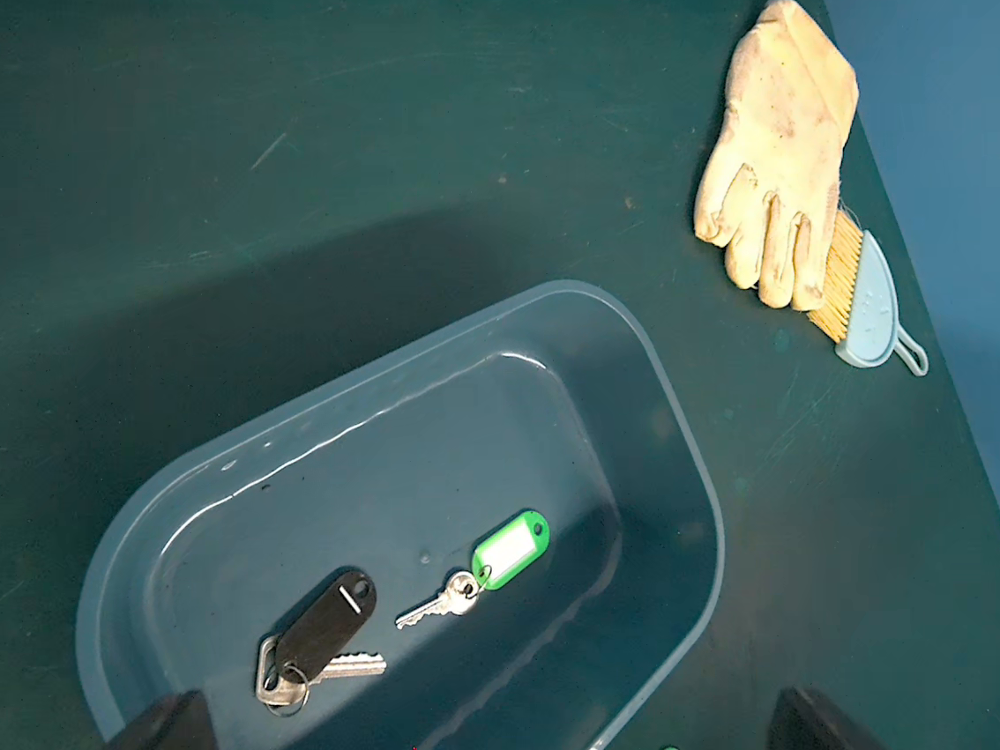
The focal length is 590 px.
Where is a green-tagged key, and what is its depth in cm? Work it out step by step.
Location: (516, 544)
Edge pixels: (476, 577), (546, 521)
Size in the image = √((546 - 476)² + (577 - 521)²) = 90 px
True size ≈ 4.5 cm
Depth = focal length · true size / size in the image = 590 · 4.5 / 90 = 29.5 cm
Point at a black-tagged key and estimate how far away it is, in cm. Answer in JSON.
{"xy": [339, 610], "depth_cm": 24.7}
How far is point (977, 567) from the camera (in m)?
0.520
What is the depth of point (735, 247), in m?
0.408
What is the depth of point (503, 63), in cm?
34.6
